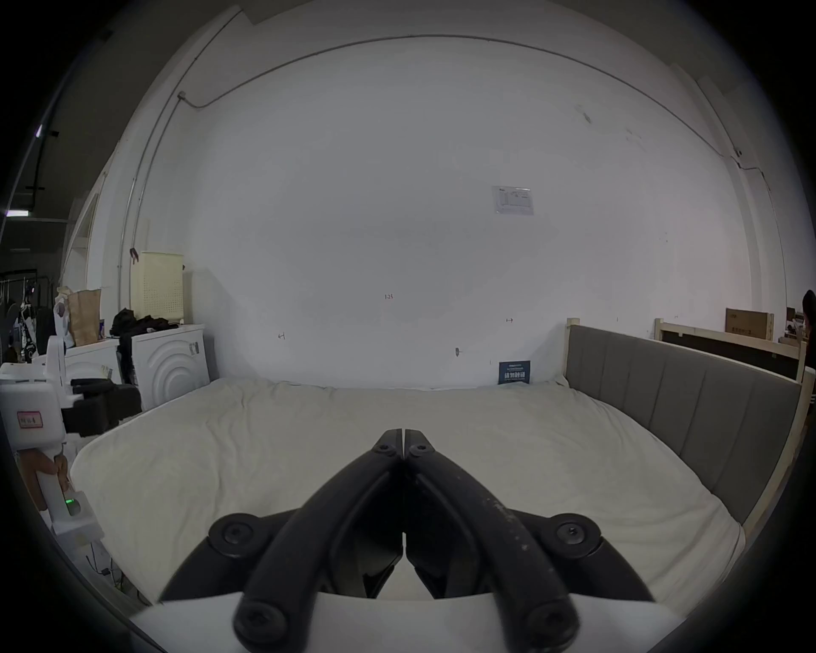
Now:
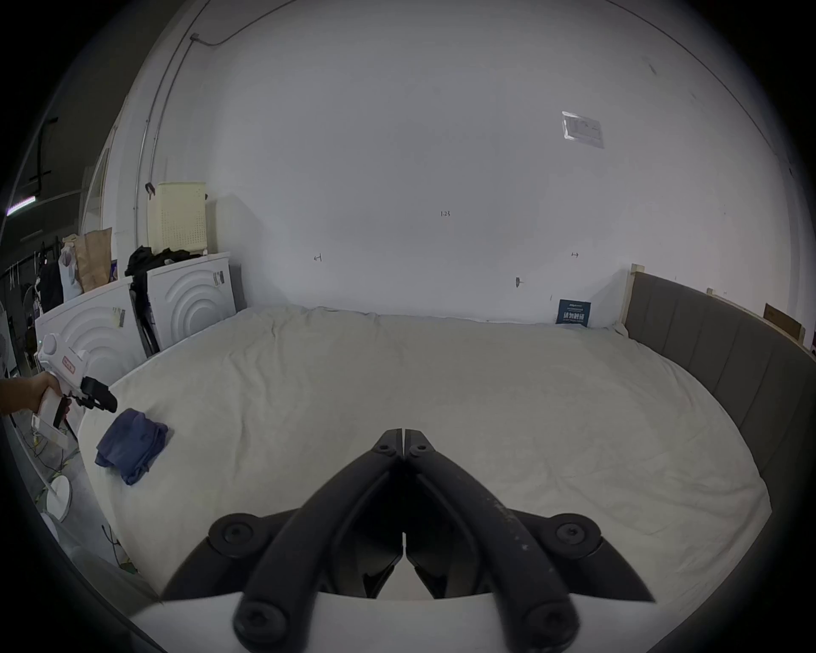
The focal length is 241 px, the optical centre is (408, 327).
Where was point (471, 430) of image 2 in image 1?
hidden
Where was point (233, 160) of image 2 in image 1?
[208, 235]
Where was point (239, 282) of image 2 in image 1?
[212, 353]
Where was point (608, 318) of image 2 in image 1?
[549, 372]
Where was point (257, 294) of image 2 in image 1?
[228, 366]
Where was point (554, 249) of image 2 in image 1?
[489, 318]
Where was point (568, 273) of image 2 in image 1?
[505, 337]
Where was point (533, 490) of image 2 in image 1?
hidden
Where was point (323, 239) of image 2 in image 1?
[285, 319]
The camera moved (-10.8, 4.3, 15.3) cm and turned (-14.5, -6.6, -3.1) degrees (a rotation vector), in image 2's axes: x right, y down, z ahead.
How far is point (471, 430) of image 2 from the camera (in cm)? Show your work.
In image 1: hidden, so can't triangulate
Depth ≈ 42.0 cm
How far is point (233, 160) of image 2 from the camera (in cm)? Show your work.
In image 1: (208, 235)
Lens distortion: too large to triangulate
Depth ≈ 105.0 cm
